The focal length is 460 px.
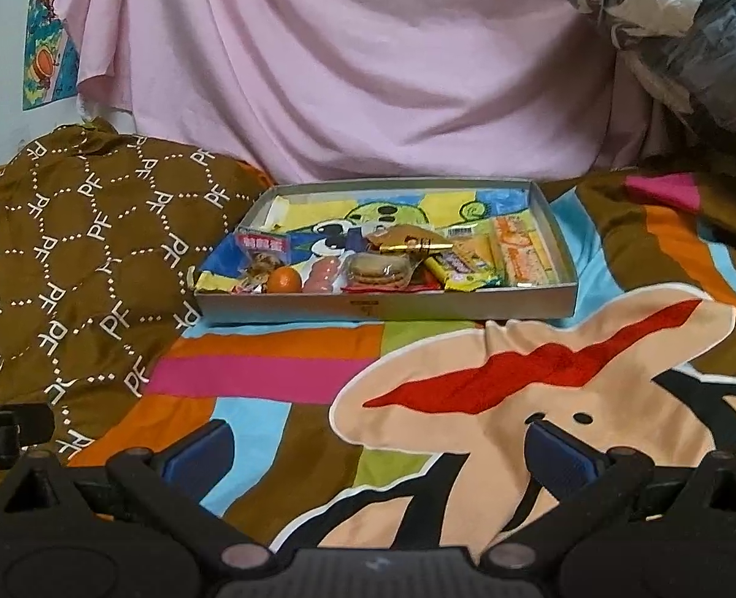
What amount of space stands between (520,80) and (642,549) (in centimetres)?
65.5

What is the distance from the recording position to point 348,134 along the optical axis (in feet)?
1.974

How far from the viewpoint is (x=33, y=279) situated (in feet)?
1.255

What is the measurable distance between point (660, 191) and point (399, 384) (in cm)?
35.0

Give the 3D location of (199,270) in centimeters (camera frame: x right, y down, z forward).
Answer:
(-16.9, -3.0, 43.6)

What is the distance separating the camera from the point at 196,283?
0.431 meters

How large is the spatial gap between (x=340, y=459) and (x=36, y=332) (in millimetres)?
300

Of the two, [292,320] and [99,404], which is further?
[292,320]

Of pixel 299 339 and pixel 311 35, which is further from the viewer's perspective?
pixel 311 35

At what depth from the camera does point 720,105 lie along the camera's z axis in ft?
1.129

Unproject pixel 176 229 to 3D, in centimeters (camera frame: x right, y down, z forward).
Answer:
(-20.3, -7.5, 44.8)

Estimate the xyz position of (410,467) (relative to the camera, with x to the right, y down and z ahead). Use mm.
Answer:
(27, 108, 278)

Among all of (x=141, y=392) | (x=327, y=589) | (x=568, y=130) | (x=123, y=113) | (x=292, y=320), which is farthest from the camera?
(x=123, y=113)

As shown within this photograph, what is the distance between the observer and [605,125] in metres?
0.586

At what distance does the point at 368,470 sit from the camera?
0.275m

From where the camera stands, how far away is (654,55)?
1.321ft

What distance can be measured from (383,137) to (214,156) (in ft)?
0.758

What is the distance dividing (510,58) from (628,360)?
0.487 m

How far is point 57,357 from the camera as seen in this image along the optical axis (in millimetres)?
327

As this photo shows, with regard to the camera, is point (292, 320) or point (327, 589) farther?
point (292, 320)

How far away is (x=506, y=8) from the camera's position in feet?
1.845

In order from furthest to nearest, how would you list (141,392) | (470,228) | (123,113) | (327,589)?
(123,113) > (470,228) > (141,392) > (327,589)

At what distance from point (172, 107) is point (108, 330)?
1.362 ft
